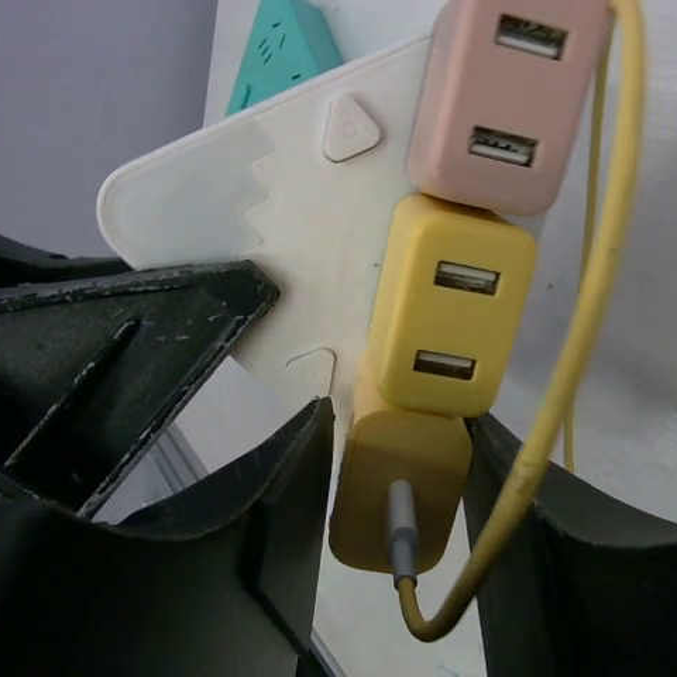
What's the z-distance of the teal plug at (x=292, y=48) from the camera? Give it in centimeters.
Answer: around 30.9 cm
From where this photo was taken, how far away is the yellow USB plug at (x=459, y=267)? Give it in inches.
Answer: around 4.4 in
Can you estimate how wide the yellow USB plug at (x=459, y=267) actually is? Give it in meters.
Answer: around 0.031 m
